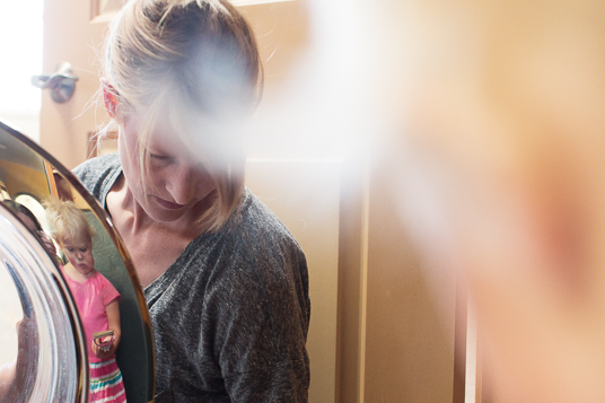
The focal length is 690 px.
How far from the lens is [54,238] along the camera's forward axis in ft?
1.86

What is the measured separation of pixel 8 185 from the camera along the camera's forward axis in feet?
1.78

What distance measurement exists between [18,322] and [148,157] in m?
0.23

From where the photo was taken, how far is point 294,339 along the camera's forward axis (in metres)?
0.82

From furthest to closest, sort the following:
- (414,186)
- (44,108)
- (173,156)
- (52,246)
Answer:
(44,108) → (414,186) → (173,156) → (52,246)

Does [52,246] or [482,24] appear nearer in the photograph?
[52,246]

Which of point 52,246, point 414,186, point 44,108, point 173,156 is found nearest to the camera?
point 52,246

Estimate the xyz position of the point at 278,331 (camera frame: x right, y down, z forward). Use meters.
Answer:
(-0.03, 0.15, 0.81)

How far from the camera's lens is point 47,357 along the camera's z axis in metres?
0.66

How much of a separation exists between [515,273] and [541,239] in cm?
7

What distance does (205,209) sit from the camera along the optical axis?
2.82 ft

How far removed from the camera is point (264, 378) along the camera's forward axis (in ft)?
2.63

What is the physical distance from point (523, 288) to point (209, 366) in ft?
1.35

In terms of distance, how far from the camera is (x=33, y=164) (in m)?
0.55

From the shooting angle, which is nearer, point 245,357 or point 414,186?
point 245,357

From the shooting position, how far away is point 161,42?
764 millimetres

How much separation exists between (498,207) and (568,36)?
22 centimetres

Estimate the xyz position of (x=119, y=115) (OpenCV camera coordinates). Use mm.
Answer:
(-212, -99, 799)

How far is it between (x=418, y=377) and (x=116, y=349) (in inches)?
19.8

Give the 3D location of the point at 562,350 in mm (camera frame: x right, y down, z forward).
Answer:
(327, 187, 857)

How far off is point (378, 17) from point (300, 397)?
516mm

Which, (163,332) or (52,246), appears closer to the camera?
(52,246)

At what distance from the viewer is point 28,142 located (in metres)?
0.55
